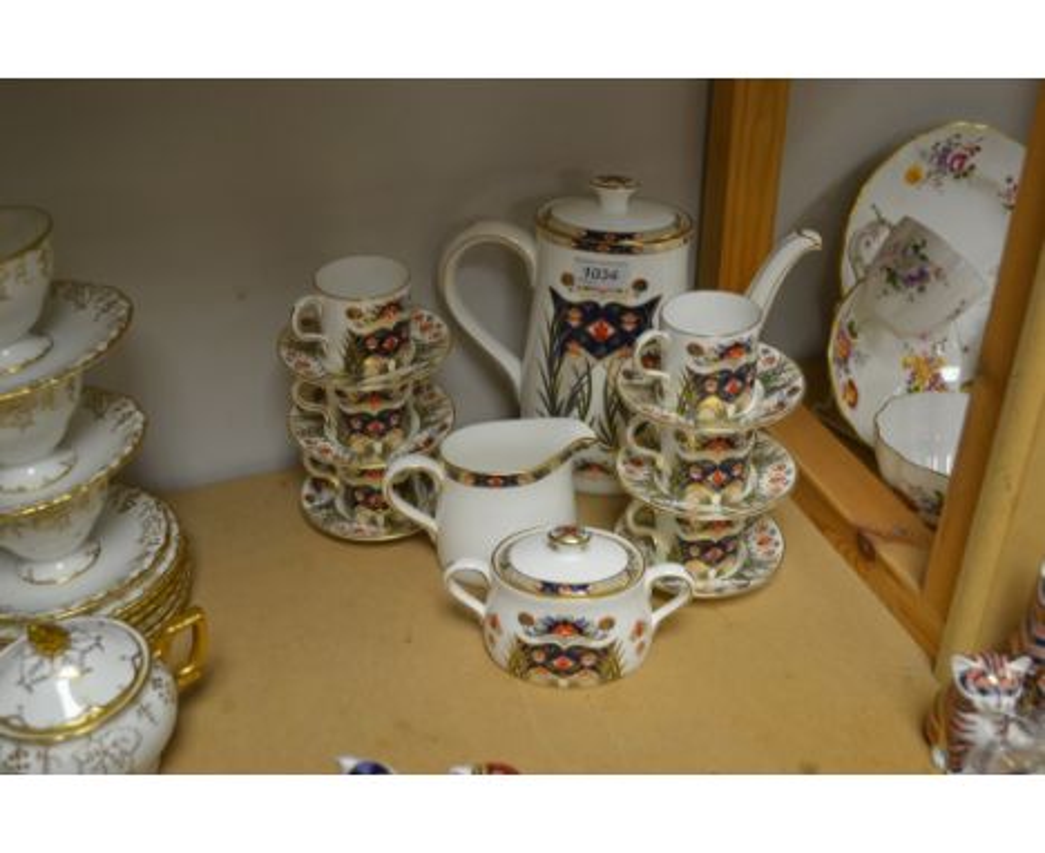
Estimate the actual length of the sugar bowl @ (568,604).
My estimate is 13.2 cm.
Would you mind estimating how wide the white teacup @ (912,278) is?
It measures about 9.3 cm.
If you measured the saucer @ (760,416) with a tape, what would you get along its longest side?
Looks like 10.8 cm.
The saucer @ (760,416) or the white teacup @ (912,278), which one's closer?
Closer: the saucer
